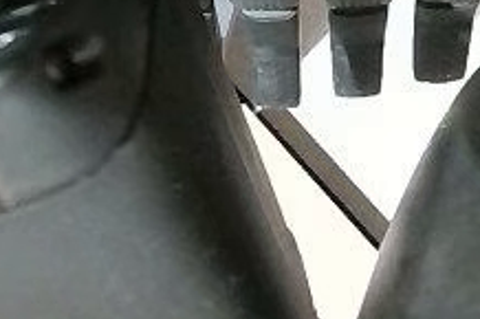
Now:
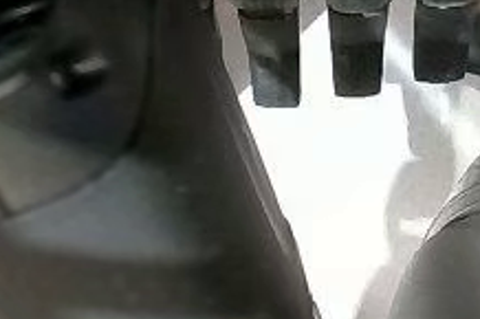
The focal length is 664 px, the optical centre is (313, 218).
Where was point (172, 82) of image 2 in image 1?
on the gripper
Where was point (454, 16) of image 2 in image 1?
on the gripper
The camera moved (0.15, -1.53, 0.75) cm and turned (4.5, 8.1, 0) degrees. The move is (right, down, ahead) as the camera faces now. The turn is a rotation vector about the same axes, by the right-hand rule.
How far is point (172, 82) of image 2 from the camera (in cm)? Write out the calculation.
Match in image 1: it moves with the camera, so can't triangulate
Estimated depth: about 5.5 cm
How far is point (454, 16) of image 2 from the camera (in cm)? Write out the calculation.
Match in image 1: it moves with the camera, so can't triangulate
Estimated depth: about 16.4 cm
